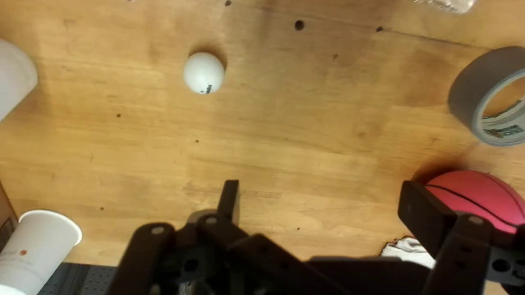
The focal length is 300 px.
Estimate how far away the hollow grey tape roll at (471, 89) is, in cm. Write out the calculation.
True span ≈ 9.2 cm
Edge pixels: (486, 53), (486, 143)
Apparent span = 143 - 53 = 90 px
Depth = focal length * true span / apparent span = 300 * 9.2 / 90 = 30.7 cm
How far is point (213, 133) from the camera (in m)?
0.36
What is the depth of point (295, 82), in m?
0.33
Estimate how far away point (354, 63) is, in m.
0.31
